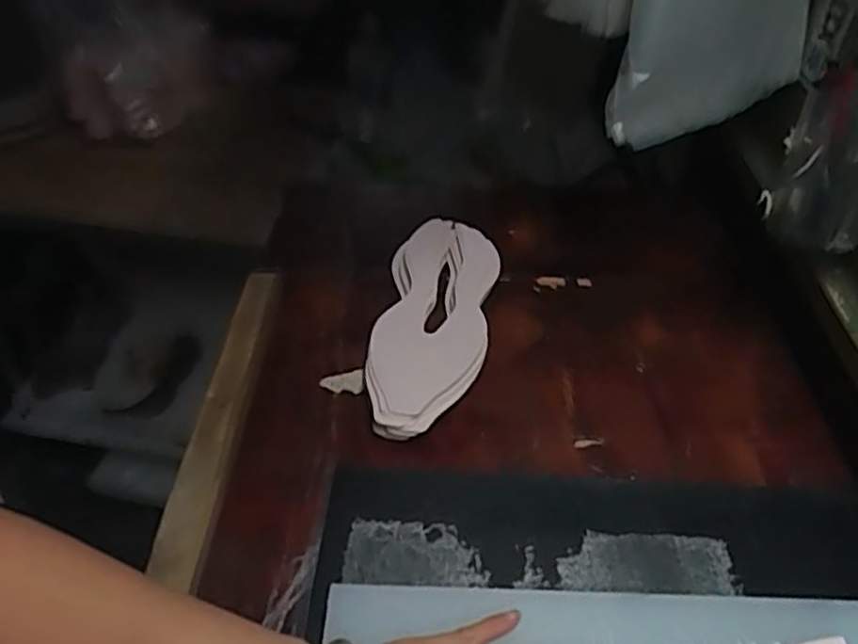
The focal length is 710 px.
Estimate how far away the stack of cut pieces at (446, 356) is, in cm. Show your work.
Edge pixels: (456, 221), (401, 441)
Real span ≈ 21.4 cm
Span in the image = √((456 − 401)² + (441 − 221)²) = 227 px
Depth = focal length × real span ÷ span in the image = 710 × 21.4 ÷ 227 = 66.9 cm
